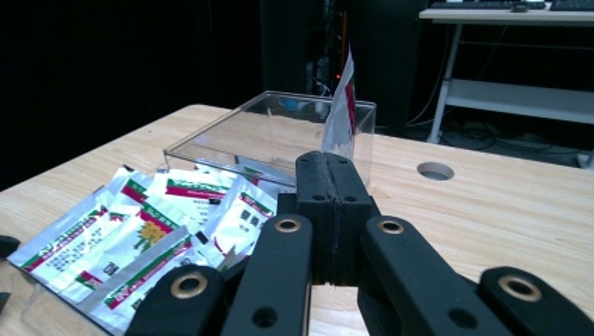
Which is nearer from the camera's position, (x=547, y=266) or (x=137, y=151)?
(x=547, y=266)

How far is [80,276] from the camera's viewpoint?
182 millimetres

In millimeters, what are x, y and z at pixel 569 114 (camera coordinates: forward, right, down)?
(1452, 1311, -258)

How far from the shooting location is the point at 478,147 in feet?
5.731

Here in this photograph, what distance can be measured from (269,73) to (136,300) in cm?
137.4

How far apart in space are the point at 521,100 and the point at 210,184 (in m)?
1.816

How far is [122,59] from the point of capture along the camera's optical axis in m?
1.027

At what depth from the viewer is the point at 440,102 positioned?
1.642 meters

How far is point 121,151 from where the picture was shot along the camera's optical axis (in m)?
0.522

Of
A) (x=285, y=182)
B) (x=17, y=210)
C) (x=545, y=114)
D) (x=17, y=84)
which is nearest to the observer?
(x=285, y=182)

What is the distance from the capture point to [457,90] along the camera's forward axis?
5.434ft

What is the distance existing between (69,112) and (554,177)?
3.865 feet

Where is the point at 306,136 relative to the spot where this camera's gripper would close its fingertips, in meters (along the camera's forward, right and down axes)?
(0.306, 0.004, -0.049)

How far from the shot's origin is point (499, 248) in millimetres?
310

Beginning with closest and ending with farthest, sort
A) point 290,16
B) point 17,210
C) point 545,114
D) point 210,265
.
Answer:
point 210,265
point 17,210
point 290,16
point 545,114

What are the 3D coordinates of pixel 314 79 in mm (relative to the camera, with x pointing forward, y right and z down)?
(1872, 111, -545)

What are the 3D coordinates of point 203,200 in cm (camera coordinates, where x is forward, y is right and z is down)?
(24.5, -7.4, 2.7)

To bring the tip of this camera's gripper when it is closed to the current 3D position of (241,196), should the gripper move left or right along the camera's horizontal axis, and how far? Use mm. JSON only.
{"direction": "left", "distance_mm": 52}

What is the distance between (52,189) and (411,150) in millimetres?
540

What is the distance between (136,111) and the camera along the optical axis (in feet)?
3.650

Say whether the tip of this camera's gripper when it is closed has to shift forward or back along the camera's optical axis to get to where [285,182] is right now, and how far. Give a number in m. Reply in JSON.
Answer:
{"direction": "forward", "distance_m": 0.120}

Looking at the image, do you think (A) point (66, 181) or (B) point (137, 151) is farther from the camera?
(B) point (137, 151)

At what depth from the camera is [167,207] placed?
224mm

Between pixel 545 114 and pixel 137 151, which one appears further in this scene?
pixel 545 114

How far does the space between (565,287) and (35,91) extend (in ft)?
3.834

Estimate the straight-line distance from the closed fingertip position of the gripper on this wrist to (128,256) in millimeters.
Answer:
153

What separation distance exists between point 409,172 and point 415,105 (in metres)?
1.600
